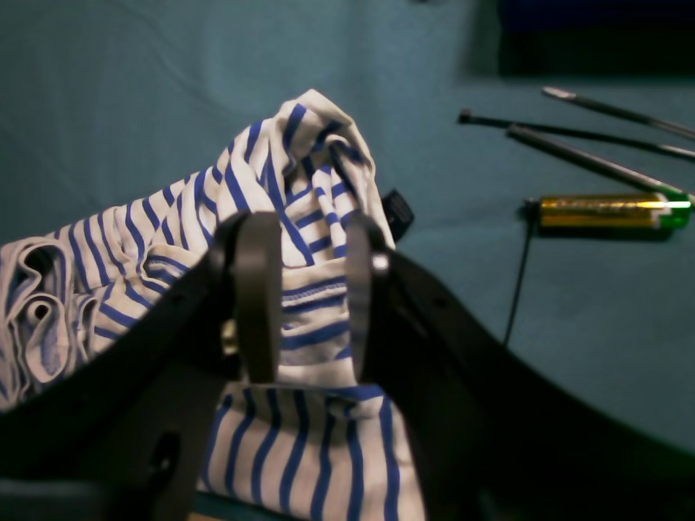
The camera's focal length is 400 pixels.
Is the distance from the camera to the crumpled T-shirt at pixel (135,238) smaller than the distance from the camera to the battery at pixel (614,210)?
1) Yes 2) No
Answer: 2)
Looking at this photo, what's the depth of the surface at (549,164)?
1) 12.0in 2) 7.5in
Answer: 2)
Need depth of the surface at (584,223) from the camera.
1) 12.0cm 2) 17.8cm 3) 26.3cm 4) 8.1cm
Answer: 2)
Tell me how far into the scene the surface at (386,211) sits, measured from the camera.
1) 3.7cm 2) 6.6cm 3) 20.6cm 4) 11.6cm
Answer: 3)
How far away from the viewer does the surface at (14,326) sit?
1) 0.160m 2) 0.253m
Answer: 2)
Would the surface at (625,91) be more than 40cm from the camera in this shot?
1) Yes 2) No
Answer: 2)
